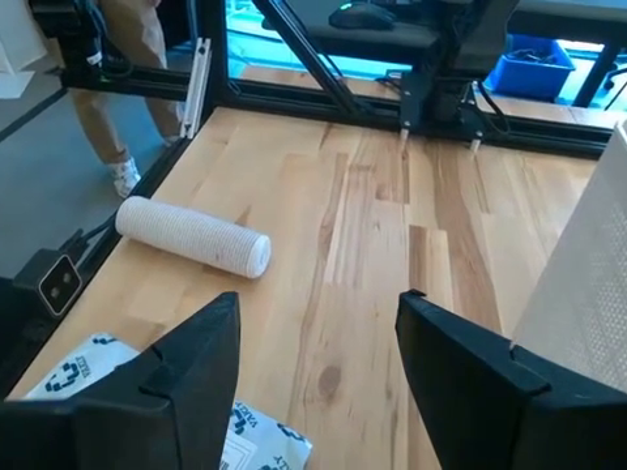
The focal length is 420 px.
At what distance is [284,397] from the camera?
1.122ft

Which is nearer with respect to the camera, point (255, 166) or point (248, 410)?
point (248, 410)

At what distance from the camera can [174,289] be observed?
1.348 feet

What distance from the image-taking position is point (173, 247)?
1.395 ft

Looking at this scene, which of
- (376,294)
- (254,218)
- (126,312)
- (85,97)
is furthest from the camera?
(85,97)

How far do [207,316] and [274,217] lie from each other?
1.373 ft

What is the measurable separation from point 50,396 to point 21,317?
13.6 cm

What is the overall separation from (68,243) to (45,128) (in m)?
2.178

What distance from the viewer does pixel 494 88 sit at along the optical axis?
2.833m

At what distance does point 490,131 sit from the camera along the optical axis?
0.664m

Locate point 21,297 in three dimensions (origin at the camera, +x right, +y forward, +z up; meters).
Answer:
(-0.247, 0.338, -0.052)

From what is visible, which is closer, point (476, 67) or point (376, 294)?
point (376, 294)

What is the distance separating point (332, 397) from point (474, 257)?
23.9cm

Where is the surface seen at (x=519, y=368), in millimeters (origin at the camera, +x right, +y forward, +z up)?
(32, 68, -21)

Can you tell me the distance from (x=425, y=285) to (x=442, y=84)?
13.27 inches

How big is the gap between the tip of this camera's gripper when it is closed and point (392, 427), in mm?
266

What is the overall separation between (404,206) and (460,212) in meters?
0.070

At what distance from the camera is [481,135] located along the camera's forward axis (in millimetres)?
644

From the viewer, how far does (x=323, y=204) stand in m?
0.531

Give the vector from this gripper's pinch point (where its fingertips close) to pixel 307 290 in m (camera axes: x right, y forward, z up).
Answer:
(-0.009, 0.317, -0.037)

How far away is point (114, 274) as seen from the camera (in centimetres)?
41.7

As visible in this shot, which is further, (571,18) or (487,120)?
(571,18)

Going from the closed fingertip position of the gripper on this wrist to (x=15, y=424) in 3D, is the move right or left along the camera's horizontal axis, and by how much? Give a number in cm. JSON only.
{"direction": "left", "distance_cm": 2.8}

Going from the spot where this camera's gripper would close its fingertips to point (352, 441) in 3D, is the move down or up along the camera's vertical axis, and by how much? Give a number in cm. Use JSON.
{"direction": "down", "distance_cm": 13.9}

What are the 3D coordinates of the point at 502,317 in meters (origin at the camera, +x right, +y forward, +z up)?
(0.184, 0.425, -0.081)

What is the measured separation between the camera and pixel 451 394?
80 millimetres

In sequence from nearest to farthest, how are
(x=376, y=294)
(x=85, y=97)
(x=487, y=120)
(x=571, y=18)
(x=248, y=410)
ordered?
1. (x=248, y=410)
2. (x=376, y=294)
3. (x=487, y=120)
4. (x=571, y=18)
5. (x=85, y=97)
